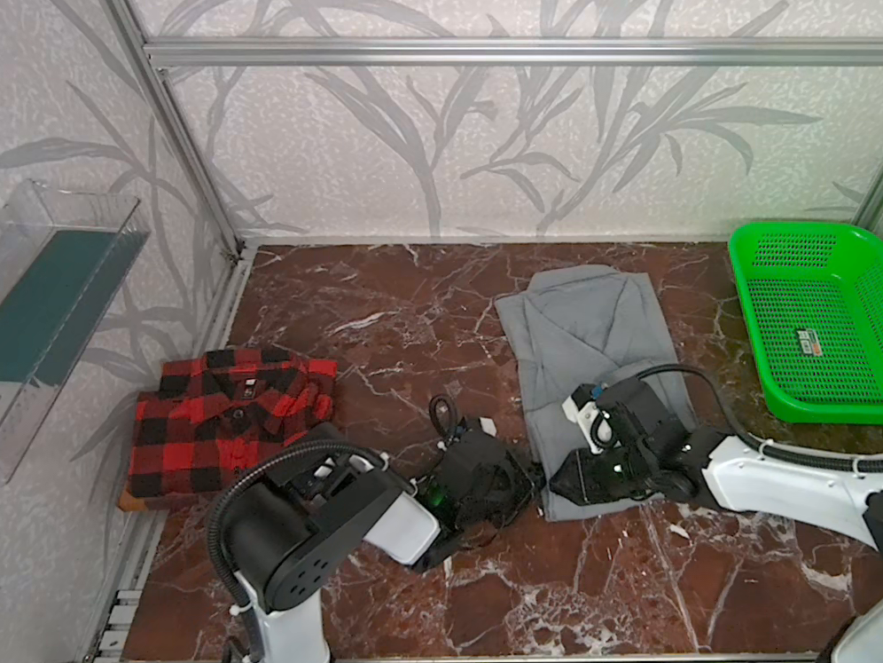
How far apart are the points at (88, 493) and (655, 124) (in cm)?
101.2
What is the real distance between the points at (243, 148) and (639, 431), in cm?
83.5
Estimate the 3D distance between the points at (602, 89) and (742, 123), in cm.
25.4
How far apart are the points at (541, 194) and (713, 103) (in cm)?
33.8
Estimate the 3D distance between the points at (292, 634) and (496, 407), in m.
0.49
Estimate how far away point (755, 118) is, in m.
1.09
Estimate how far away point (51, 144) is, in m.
0.81
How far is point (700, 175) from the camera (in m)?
1.19
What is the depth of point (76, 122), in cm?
85.8
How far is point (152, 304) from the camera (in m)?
1.04
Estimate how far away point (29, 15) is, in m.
0.78
